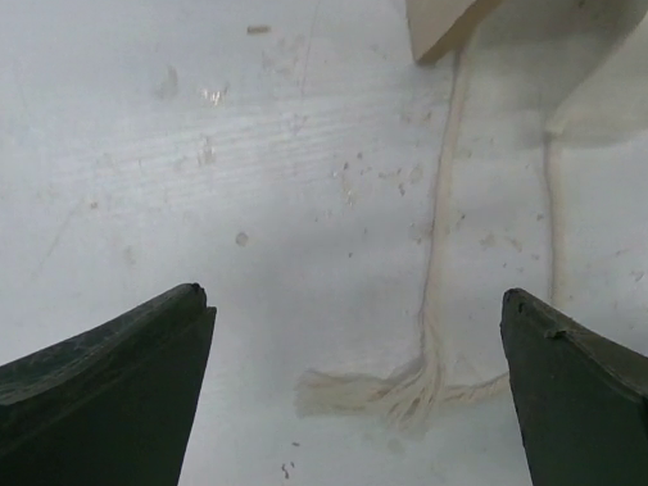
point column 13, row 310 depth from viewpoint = 29.7cm.
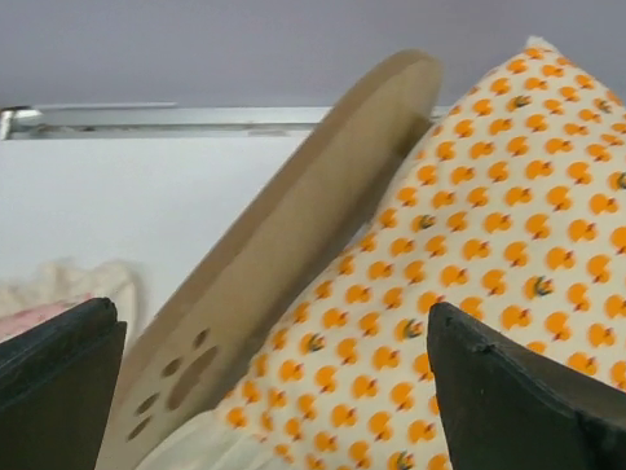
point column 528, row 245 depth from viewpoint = 34.6cm.
